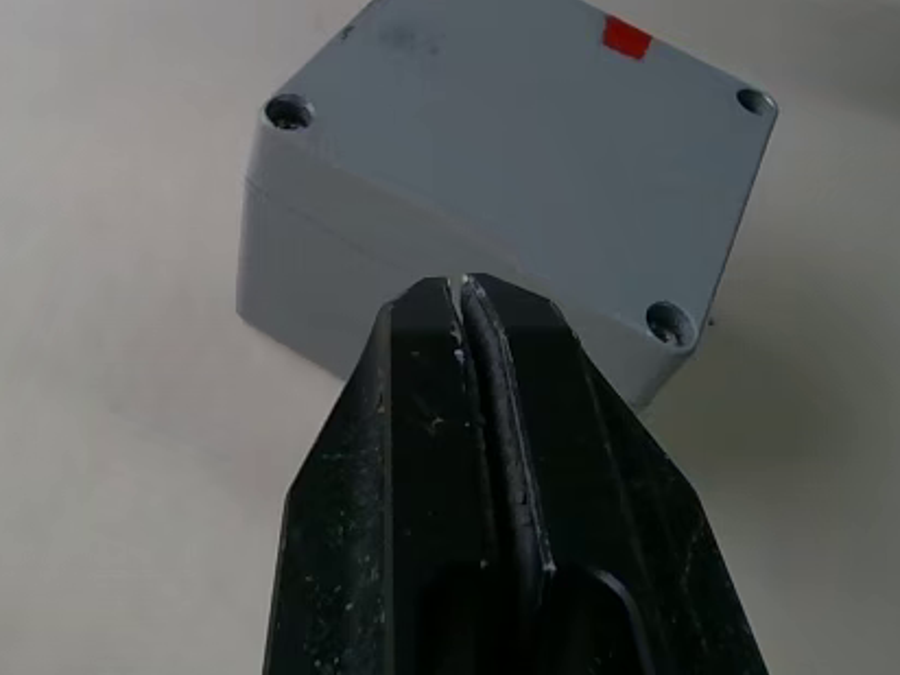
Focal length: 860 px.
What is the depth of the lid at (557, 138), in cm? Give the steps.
True size ≈ 7.5 cm
Endpoints: (349, 24), (732, 234)
Size in the image = √((732 - 349)² + (234 - 24)²) = 437 px
Depth = focal length × true size / size in the image = 860 × 7.5 / 437 = 14.8 cm
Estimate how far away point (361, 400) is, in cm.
7.6
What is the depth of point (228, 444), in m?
0.158
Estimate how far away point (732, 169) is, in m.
0.153
